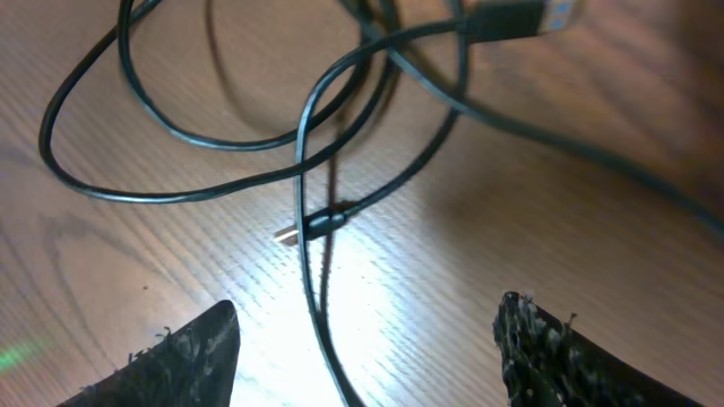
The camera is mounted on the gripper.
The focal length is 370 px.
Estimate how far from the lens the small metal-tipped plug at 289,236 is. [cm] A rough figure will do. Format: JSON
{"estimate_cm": 18}
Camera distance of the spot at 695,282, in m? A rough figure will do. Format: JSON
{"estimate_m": 0.14}
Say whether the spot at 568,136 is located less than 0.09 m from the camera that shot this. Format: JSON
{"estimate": false}
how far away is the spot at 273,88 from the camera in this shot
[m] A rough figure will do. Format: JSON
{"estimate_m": 0.18}
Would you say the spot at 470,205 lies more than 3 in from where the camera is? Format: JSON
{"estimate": true}
